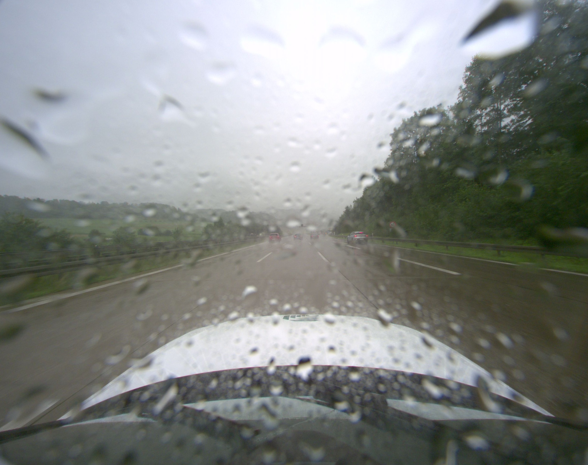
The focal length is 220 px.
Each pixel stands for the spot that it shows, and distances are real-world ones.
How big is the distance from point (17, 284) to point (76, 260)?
2.66 meters

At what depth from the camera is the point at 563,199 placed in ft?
35.8

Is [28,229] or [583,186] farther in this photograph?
[28,229]

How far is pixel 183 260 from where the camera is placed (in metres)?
13.3

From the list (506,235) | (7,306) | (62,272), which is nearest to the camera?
(7,306)

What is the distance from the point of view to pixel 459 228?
20508mm

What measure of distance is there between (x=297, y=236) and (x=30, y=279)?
3609 cm

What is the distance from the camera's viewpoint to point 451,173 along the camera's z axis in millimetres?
27509

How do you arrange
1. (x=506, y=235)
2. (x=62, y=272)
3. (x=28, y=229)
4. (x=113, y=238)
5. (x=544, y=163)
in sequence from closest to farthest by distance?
(x=62, y=272) → (x=544, y=163) → (x=506, y=235) → (x=28, y=229) → (x=113, y=238)

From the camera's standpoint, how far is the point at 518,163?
39.5 ft

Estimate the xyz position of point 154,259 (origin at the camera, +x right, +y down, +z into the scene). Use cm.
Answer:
(-757, 145, 1159)

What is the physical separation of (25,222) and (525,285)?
44.0 metres

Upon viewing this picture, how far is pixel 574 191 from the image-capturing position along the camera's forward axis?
32.6 ft

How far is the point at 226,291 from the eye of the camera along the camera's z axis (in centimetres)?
593

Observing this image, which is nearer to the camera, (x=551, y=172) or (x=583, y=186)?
(x=583, y=186)

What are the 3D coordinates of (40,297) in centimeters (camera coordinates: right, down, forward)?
(-678, 172, 579)

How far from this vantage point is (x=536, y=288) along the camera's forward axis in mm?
5734

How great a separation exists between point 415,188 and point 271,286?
1500 inches

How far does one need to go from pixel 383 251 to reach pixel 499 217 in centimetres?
1084

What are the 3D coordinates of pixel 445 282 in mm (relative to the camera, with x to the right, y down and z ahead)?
(4280, 1466, 6385)

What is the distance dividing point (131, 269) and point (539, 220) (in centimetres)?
2149

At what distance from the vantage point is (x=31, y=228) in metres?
26.3

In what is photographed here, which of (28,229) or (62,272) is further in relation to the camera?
(28,229)
